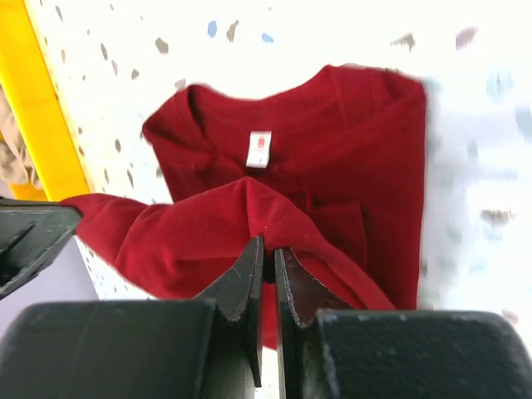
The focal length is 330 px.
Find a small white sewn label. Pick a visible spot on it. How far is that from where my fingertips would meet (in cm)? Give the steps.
Where the fingertips would meet: pixel (269, 244), depth ≈ 14.9 cm
Small white sewn label: pixel (259, 139), depth ≈ 24.9 cm
Ahead = object depth - fingertip depth = 24.9 - 14.9 = 10.0 cm
Right of the fingertips ≈ -0.8 cm
Down from the fingertips ≈ -6.8 cm
Total distance = √(ahead² + right² + down²) = √(10.0² + (-0.8)² + (-6.8)²) = 12.1 cm
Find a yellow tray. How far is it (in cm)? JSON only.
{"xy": [25, 79], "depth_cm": 45.3}
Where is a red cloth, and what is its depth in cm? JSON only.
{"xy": [337, 195], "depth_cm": 21.7}
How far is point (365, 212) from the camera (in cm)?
20.9
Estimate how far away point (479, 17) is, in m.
0.15
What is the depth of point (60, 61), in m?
0.43
